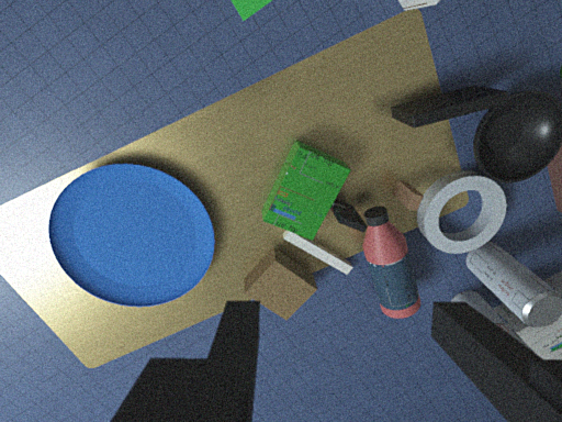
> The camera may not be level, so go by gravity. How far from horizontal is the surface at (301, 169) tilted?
0°
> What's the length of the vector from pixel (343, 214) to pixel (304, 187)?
2 inches
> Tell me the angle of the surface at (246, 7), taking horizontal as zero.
0°
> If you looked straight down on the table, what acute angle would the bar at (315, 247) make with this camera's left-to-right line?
34°
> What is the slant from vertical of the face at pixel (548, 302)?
89°
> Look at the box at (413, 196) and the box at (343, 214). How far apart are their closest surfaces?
2 inches
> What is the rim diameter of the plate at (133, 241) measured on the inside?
8 inches
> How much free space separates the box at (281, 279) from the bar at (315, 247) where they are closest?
1 inch
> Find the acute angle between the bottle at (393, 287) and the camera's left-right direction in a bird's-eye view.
70°
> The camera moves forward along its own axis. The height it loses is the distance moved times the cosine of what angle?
24°
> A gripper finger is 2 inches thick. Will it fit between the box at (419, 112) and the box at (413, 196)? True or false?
true
